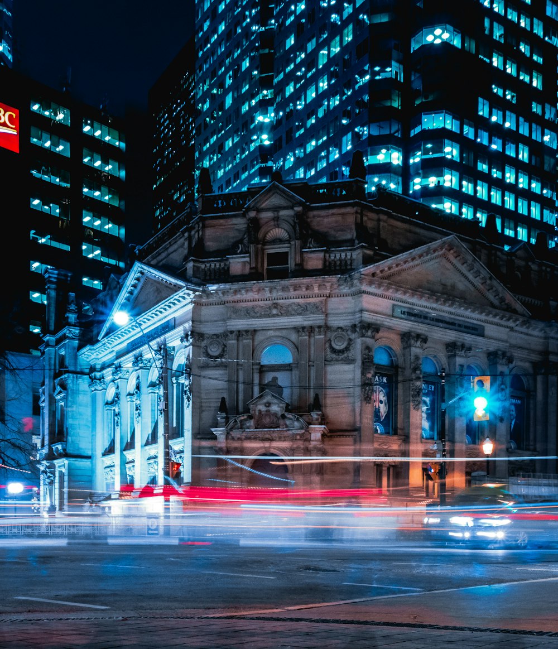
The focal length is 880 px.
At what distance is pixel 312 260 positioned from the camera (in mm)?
47750

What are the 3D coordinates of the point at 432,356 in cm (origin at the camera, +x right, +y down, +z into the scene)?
(881, 183, 5088)

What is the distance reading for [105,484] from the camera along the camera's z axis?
63.4 metres

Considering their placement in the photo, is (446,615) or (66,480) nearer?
(446,615)

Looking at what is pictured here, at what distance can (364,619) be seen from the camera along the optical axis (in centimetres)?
1102

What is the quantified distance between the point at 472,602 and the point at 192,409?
1419 inches

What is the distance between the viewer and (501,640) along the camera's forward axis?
9102 mm

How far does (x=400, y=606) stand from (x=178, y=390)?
133ft

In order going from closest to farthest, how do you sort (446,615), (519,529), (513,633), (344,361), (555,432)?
1. (513,633)
2. (446,615)
3. (519,529)
4. (344,361)
5. (555,432)

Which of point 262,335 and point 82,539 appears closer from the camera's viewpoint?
point 82,539

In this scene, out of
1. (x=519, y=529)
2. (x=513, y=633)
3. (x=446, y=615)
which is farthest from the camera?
(x=519, y=529)

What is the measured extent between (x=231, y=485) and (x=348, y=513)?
8.81 metres

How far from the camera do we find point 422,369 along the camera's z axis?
164 feet

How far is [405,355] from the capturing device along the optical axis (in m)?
48.8

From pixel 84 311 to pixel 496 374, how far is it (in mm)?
34970

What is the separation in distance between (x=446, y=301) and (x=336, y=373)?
806cm

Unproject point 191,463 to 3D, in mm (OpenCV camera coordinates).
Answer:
(-4715, 7502, 47781)

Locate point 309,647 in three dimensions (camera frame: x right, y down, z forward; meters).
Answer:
(0.30, 3.10, 8.50)

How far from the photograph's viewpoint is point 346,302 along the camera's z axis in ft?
154

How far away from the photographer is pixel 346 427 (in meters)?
46.1

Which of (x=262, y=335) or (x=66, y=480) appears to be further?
(x=66, y=480)

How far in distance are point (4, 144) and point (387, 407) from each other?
115ft

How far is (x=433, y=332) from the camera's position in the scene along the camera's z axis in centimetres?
5034
